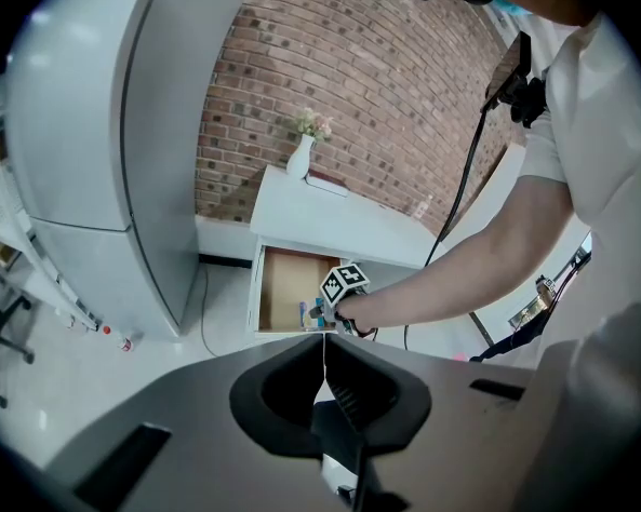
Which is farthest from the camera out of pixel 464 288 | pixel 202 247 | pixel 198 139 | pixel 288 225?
pixel 202 247

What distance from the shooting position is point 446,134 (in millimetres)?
865

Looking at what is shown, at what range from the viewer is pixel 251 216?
103.8 centimetres

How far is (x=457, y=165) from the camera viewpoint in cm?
107.0

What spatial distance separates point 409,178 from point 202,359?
180.5 centimetres

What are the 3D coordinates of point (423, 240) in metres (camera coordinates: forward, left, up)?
(0.939, -0.660, 0.102)

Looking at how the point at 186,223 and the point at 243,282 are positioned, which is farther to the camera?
the point at 243,282

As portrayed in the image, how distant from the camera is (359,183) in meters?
1.050

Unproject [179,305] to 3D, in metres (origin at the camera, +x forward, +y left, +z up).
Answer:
(0.740, 0.795, -0.276)

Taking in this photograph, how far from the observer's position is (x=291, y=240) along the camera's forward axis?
15.63 inches

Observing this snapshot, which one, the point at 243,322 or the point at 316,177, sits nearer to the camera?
the point at 316,177

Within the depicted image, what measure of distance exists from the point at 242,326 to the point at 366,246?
2.938ft

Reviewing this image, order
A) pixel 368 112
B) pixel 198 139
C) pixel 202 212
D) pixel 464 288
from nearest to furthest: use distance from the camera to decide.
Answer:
pixel 464 288 → pixel 198 139 → pixel 368 112 → pixel 202 212

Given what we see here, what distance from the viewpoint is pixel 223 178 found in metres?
0.823

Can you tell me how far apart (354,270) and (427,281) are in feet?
0.541

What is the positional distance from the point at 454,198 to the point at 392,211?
33.35 inches

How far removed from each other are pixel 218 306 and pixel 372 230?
3.402ft

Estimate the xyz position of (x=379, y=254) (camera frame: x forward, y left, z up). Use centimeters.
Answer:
(53.8, -20.4, 0.6)

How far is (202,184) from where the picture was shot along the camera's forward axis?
80.6 cm

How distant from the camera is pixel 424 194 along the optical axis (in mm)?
1230

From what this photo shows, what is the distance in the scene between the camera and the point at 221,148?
70.9cm

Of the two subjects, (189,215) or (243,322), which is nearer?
(189,215)

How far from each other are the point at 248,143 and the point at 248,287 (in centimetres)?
95.9
